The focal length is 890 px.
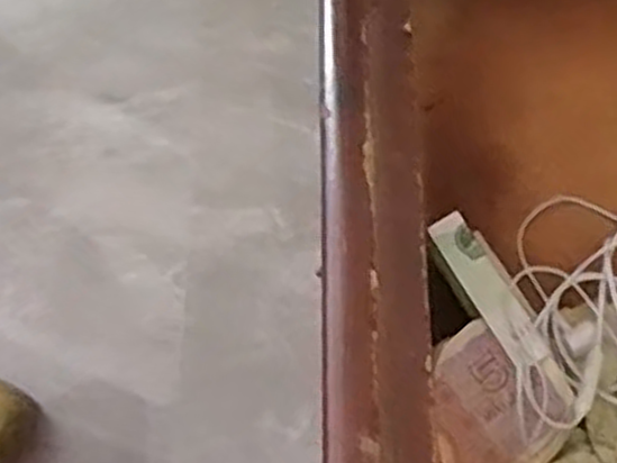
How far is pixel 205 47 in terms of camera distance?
3.450 feet

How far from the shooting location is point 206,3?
42.72 inches

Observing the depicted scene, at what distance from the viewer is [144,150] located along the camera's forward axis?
1.000 metres

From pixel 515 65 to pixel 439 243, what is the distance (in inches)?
4.69

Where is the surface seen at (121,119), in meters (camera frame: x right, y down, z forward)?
(-0.203, -0.127, 1.011)

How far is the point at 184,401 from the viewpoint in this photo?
3.105 ft

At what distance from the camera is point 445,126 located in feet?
1.292

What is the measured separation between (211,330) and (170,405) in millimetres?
83

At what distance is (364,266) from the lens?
0.253 metres

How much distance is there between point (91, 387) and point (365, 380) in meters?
0.748

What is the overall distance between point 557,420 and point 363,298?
0.374 feet

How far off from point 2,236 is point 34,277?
61 mm

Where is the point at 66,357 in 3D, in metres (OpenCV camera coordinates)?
(-0.237, 0.123, 0.945)

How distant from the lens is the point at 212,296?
37.89 inches

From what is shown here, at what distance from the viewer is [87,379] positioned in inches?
37.20

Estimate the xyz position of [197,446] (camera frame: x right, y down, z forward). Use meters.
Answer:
(-0.105, 0.210, 0.927)

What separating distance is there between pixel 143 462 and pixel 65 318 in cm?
16.4

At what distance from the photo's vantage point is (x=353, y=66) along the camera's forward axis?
0.275 metres
